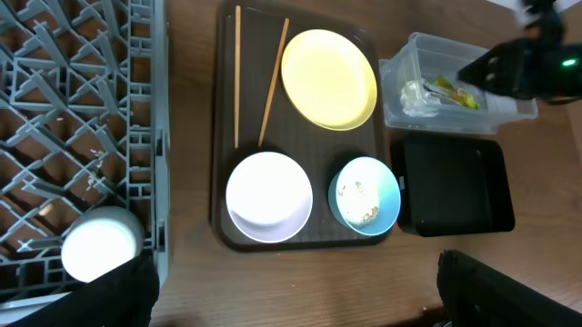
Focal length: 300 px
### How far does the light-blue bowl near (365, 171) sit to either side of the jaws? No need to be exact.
The lateral move that lines the hand up with the light-blue bowl near (365, 171) is 12 centimetres to the right.

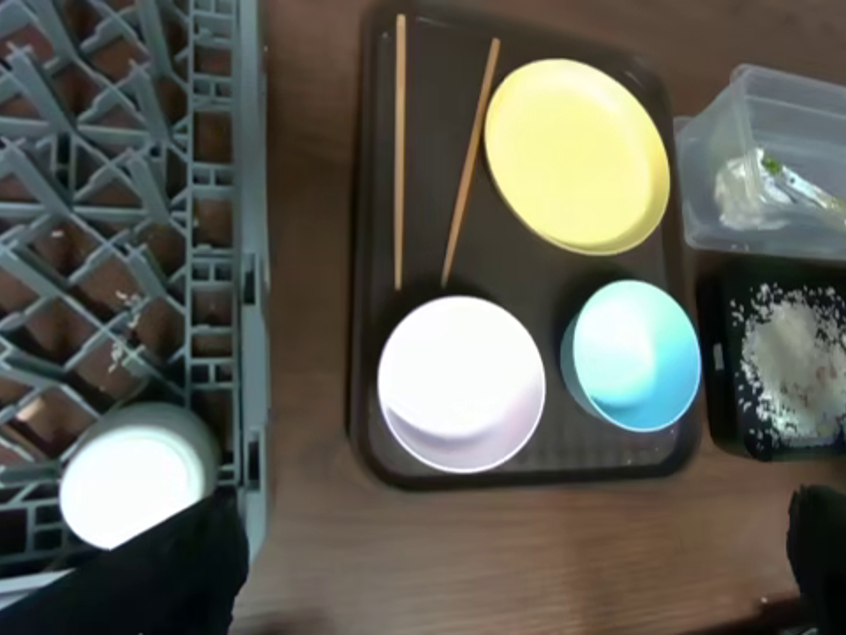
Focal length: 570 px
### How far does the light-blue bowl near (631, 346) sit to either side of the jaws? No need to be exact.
The lateral move that lines the hand up with the light-blue bowl near (631, 346) is 11 centimetres to the right.

